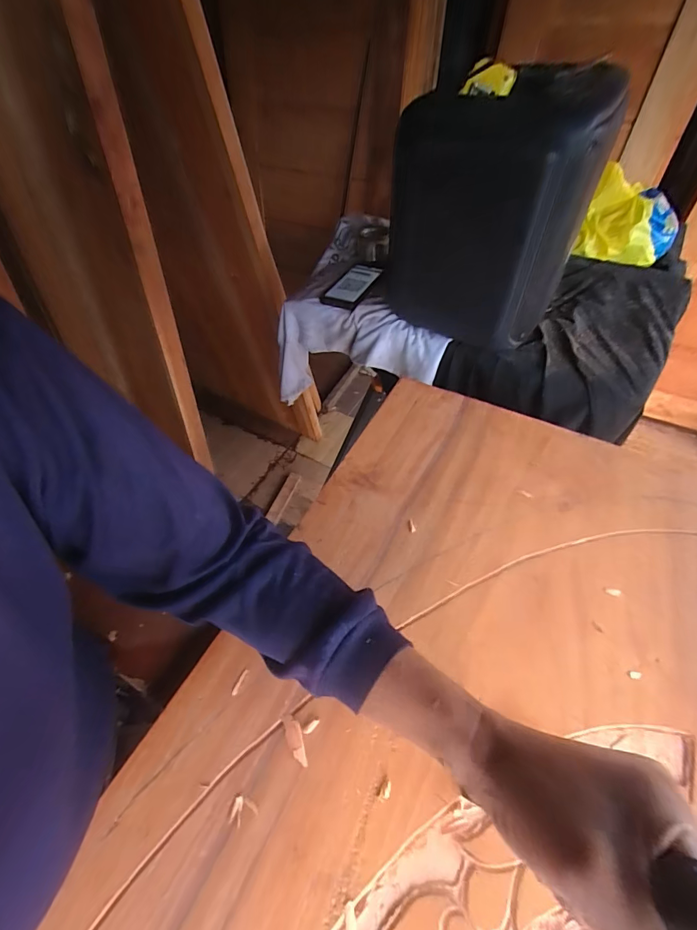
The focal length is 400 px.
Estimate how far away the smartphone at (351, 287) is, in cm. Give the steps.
Edge pixels: (332, 306), (375, 266)
Actual size across the line of sight: about 12.7 cm
Size in the image = sqrt((375 - 332)^2 + (306 - 266)^2) = 59 px
Distance = focal length * actual size / size in the image = 400 * 12.7 / 59 = 86.1 cm
